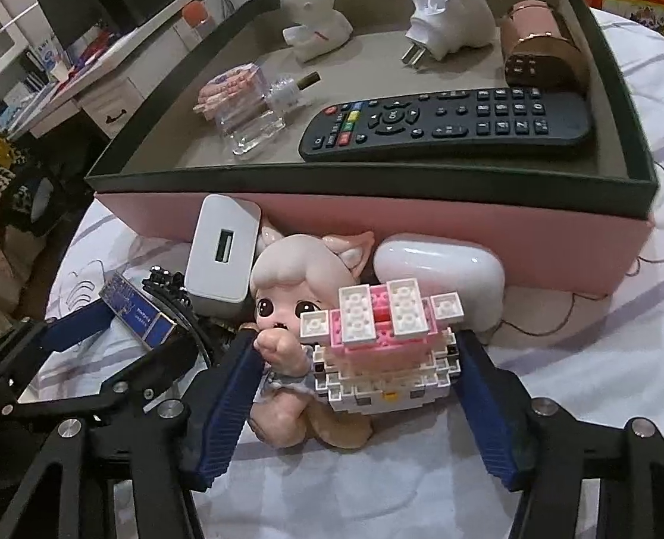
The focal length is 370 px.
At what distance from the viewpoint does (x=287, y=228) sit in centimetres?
14.6

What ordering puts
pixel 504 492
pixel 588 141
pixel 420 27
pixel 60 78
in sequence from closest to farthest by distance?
pixel 504 492 < pixel 588 141 < pixel 420 27 < pixel 60 78

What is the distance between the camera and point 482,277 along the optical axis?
98 mm

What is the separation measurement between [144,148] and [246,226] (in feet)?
0.512

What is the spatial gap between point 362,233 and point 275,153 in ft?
0.369

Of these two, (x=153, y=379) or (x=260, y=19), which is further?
(x=260, y=19)

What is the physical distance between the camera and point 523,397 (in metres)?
0.075

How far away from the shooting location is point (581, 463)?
0.052 metres

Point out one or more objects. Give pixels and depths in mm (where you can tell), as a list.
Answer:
- white plug adapter (444, 14): 175 mm
- white oval case (438, 271): 102 mm
- rose-gold cylinder (540, 46): 131 mm
- pink storage box (420, 218): 112 mm
- glass bottle (267, 116)
- black remote (449, 121): 156 mm

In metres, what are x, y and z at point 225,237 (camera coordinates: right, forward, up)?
(-0.039, 0.130, 0.011)

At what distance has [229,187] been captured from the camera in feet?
0.449

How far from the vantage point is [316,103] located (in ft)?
0.747

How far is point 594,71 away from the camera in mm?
116

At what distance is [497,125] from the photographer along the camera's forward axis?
0.463 ft

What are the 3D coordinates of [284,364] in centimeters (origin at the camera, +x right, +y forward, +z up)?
(-1.5, 11.2, -3.0)

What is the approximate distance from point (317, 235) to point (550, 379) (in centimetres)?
10.1

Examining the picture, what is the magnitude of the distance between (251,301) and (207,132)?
188 mm

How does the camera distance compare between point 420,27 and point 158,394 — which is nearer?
point 158,394
